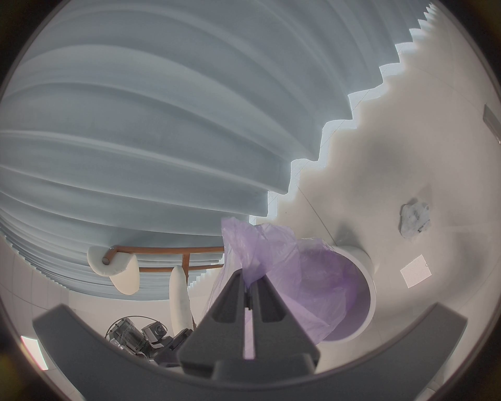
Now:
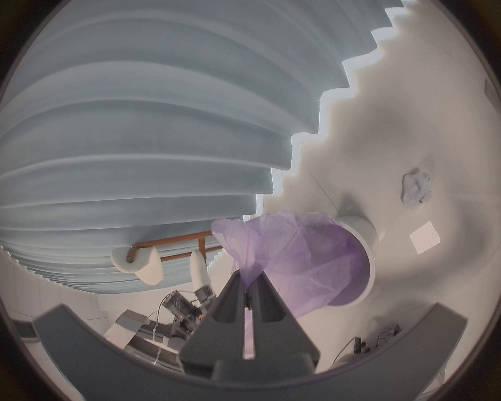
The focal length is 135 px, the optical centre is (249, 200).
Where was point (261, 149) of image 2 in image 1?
[262, 170]
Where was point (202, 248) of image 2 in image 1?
[185, 265]
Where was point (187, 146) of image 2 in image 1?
[189, 153]
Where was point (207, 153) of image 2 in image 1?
[208, 165]
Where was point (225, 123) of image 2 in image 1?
[231, 138]
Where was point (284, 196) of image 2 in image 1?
[278, 221]
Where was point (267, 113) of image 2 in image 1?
[273, 134]
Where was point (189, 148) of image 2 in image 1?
[190, 156]
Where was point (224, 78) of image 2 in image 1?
[238, 91]
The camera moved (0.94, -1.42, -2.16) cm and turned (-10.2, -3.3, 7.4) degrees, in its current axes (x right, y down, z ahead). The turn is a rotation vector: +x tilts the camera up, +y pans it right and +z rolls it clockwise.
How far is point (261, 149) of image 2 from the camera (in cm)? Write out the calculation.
In image 1: (262, 170)
Lens distortion: small
Corrected for the turn = (262, 170) rotated by (10.2, 3.3, -7.4) degrees = (265, 141)
Shift in y = 141 − 149 = -8 px, too small to triangulate
Estimated depth ≈ 47.7 cm
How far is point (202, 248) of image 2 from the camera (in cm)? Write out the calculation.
In image 1: (185, 265)
Lens distortion: too large to triangulate
Estimated depth ≈ 61.2 cm
